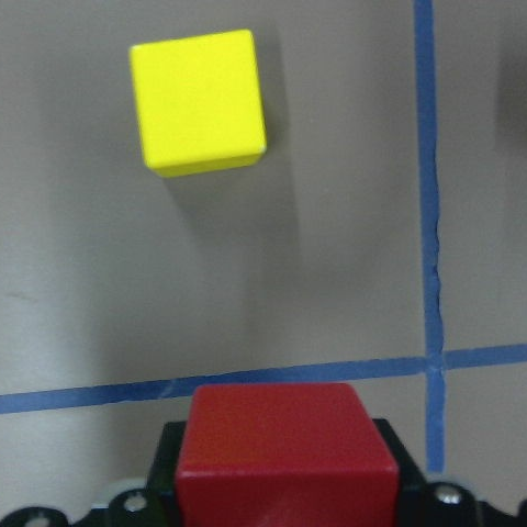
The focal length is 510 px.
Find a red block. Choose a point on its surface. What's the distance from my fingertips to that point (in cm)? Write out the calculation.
Where the fingertips would meet: pixel (274, 448), depth ≈ 16.0 cm
Red block: pixel (277, 455), depth ≈ 11.4 cm
Ahead = object depth − fingertip depth = 11.4 − 16.0 = -4.6 cm
Right of the fingertips ≈ -0.3 cm
Down from the fingertips ≈ -1.5 cm
Straight-line distance = √(ahead² + right² + down²) = √((-4.6)² + (-0.3)² + (-1.5)²) = 4.8 cm
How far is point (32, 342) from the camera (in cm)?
25.5
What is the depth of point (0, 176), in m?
0.25
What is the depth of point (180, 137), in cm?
20.1
